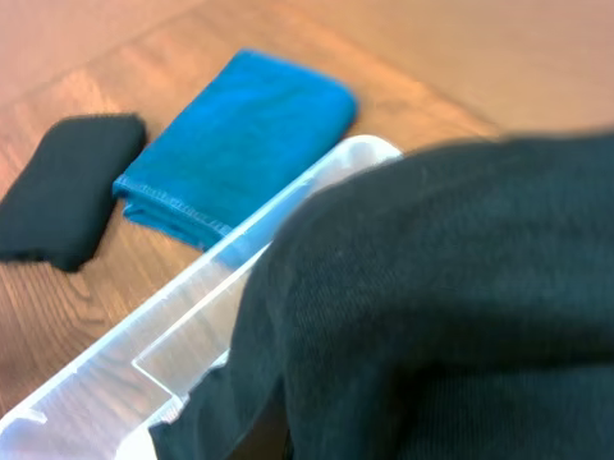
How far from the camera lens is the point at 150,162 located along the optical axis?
53.4cm

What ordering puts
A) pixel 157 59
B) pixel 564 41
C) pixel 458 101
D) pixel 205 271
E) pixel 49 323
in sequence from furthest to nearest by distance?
pixel 157 59 > pixel 458 101 > pixel 49 323 > pixel 564 41 > pixel 205 271

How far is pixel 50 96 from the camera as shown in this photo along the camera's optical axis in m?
0.745

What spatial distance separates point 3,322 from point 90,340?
0.119 meters

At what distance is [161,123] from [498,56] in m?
0.493

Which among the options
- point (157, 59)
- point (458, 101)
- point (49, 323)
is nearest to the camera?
point (49, 323)

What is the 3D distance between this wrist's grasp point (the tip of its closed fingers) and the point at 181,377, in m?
0.336

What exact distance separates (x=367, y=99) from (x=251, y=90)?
175mm

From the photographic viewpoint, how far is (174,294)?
34.8 cm

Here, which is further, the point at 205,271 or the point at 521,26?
the point at 521,26

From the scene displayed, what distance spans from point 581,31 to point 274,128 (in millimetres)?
353

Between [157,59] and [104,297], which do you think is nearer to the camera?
[104,297]

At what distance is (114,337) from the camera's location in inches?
12.92

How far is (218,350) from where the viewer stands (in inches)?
15.76

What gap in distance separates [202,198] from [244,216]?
58 mm

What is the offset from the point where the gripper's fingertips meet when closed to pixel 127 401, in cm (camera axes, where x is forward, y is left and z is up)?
(27.0, 15.9, -11.4)

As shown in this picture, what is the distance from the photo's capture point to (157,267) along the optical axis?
515 mm

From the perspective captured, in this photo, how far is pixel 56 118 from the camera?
2.322 ft

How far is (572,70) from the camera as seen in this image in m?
0.424

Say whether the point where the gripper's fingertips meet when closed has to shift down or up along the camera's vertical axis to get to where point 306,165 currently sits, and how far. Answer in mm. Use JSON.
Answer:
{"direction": "up", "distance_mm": 115}

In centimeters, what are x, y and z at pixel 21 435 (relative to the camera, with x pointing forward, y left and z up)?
(30.8, 20.4, -14.7)

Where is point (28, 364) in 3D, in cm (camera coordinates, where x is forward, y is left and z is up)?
(47.1, 30.5, -14.8)

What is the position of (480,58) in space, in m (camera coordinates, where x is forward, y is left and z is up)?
(0.511, -0.220, 0.218)

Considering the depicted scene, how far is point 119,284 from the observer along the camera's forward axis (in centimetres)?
51.1

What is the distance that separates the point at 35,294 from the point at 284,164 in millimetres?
342

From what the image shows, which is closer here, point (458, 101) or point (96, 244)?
point (96, 244)

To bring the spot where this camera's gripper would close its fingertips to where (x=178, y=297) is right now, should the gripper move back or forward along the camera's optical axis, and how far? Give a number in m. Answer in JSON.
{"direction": "forward", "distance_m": 0.256}
